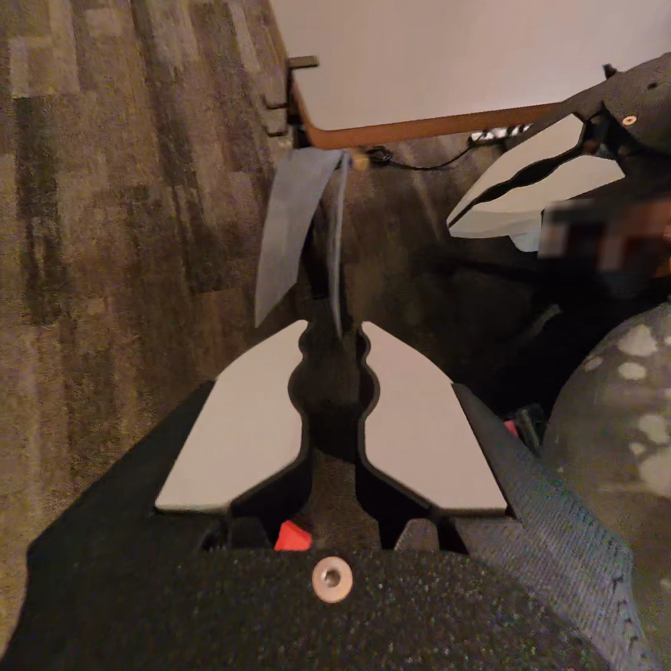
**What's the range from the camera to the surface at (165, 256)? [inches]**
approx. 48.3 in

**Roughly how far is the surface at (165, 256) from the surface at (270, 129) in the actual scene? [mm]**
approx. 707 mm

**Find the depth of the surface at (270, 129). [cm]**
approx. 144.4 cm

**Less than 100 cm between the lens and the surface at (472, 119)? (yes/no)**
yes

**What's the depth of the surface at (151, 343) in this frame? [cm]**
approx. 111.9 cm

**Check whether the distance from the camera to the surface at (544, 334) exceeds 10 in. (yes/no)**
yes

